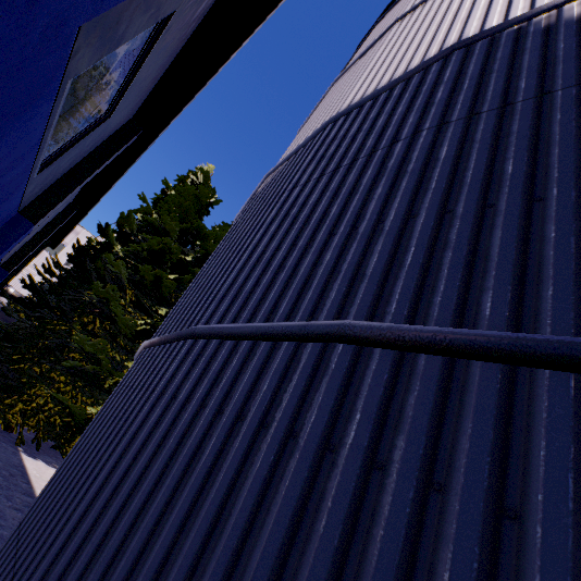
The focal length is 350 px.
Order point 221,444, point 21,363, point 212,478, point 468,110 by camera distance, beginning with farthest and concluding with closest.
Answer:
point 21,363 → point 468,110 → point 221,444 → point 212,478

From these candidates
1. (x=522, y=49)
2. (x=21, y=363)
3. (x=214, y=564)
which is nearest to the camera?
(x=214, y=564)

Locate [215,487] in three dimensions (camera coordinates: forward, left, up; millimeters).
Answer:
(1533, 327, -852)

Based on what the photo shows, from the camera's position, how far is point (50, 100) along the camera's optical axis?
461 centimetres

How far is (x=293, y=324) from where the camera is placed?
1.90 metres

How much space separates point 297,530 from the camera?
1.21 m

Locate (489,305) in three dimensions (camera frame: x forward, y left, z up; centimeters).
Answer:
(139, -76, -5)

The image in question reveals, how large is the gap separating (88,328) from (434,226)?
13827mm

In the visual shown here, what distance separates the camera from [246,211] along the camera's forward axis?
4.73 meters

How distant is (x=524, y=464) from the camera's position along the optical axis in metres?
1.03

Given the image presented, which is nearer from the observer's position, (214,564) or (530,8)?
(214,564)

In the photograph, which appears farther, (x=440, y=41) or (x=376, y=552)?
(x=440, y=41)

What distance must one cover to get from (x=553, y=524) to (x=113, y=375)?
1443 cm

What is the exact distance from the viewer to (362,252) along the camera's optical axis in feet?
6.52

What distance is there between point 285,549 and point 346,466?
33cm

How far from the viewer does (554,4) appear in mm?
2687

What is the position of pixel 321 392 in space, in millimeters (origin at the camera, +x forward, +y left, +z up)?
(1512, -128, -431)

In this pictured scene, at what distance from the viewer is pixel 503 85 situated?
2360mm

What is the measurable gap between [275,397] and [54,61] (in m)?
4.62

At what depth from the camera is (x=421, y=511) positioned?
1075mm

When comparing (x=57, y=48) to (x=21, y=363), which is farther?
(x=21, y=363)

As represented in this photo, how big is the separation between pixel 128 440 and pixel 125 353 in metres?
13.1

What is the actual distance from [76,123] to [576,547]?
9.29 meters
